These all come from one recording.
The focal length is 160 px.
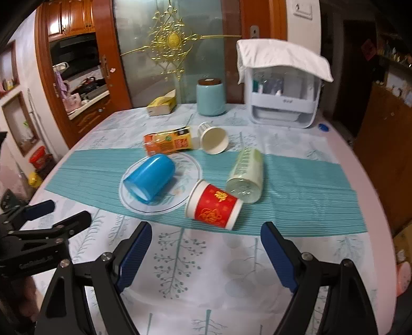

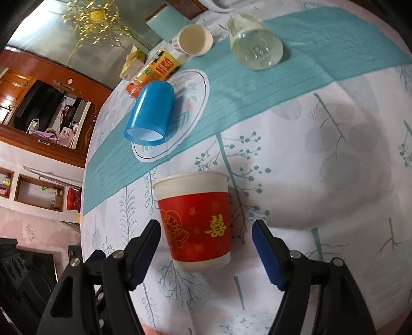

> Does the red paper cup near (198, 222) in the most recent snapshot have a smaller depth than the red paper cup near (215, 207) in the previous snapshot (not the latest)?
yes
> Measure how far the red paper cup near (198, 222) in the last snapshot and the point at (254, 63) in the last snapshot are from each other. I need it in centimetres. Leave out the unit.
20.0
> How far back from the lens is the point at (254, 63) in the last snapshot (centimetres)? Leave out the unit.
17.4
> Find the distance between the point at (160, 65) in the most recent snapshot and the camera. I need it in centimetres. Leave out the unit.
27.6
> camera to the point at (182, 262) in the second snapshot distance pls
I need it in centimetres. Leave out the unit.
10.9
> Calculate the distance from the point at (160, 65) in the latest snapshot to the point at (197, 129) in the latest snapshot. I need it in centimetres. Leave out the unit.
19.1
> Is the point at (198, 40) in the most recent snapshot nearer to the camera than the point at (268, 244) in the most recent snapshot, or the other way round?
point at (268, 244) in the most recent snapshot
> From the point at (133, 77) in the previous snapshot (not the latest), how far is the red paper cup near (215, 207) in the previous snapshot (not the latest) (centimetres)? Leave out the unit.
82.0
